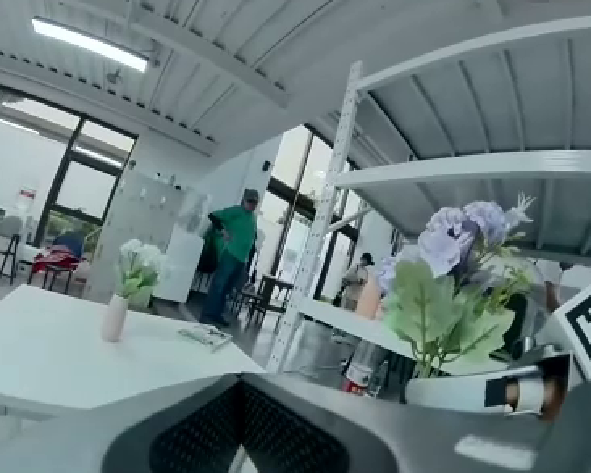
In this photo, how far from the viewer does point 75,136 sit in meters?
2.62

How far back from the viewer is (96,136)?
9.376 ft

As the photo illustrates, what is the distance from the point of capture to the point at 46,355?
11.07 inches

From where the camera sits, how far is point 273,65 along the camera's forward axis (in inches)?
82.82

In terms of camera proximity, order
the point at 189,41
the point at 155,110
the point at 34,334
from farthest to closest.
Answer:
1. the point at 155,110
2. the point at 189,41
3. the point at 34,334

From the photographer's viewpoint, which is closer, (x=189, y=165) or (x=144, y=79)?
(x=144, y=79)

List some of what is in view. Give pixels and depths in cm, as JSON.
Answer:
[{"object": "vase", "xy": [113, 318], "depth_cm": 48.5}]

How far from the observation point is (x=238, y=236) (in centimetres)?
276.7

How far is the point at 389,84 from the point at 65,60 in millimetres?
3810

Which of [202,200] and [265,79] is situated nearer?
[265,79]

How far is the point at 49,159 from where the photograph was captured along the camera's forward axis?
234.7cm

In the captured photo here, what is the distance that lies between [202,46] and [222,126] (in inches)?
61.24

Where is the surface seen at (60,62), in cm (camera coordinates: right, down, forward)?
(-288.9, -249.4, 193.7)

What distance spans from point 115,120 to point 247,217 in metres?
2.64

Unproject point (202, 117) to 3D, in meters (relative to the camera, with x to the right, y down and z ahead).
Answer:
(-1.227, -1.725, 3.123)

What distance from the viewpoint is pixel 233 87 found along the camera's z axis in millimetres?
2486

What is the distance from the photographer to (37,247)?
2293 millimetres

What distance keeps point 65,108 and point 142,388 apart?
4395 mm
